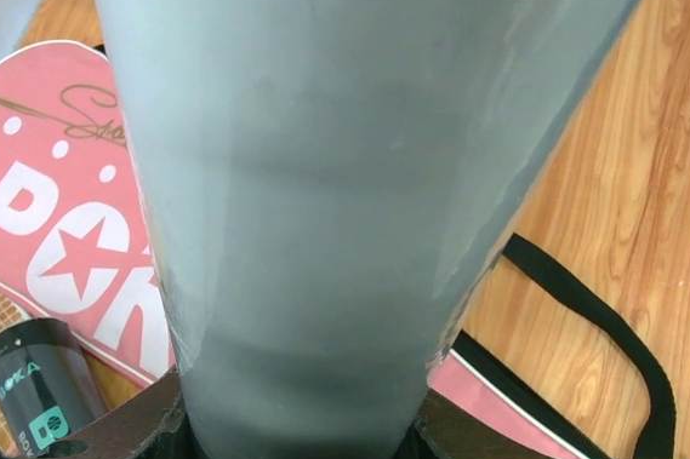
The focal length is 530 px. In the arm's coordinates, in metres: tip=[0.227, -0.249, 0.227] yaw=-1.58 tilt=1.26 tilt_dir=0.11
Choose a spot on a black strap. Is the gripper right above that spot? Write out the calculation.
Black strap: pixel (655, 442)
Where the gripper would land: (410, 422)
Error right in the image ≈ 0.133 m
Error up in the image ≈ -0.016 m
Image right, in the arm's axes = (cos(yaw), sin(yaw)) = (cos(-1.58), sin(-1.58)) = (-0.009, -1.000)
Image up, in the arm's axes = (-sin(yaw), cos(yaw)) = (1.000, -0.009)
Move = error right × image right + error up × image up = 0.133 × (-0.009, -1.000) + (-0.016) × (1.000, -0.009) = (-0.017, -0.133) m
Goal = tip + move = (0.227, -0.249) + (-0.017, -0.133) = (0.210, -0.382) m
Length of the move = √((-0.017)² + (-0.133)²) = 0.134 m
Lined up (within 0.02 m)? 0.134 ≥ 0.02, so no
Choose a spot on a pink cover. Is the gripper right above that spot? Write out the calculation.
Pink cover: pixel (45, 230)
Where the gripper would land: (410, 422)
Error right in the image ≈ -0.314 m
Error up in the image ≈ 0.174 m
Image right, in the arm's axes = (cos(yaw), sin(yaw)) = (cos(-1.58), sin(-1.58)) = (-0.009, -1.000)
Image up, in the arm's axes = (-sin(yaw), cos(yaw)) = (1.000, -0.009)
Move = error right × image right + error up × image up = -0.314 × (-0.009, -1.000) + 0.174 × (1.000, -0.009) = (0.177, 0.312) m
Goal = tip + move = (0.227, -0.249) + (0.177, 0.312) = (0.404, 0.063) m
Length of the move = √(0.177² + 0.312²) = 0.359 m
Lined up (within 0.02 m)? 0.359 ≥ 0.02, so no
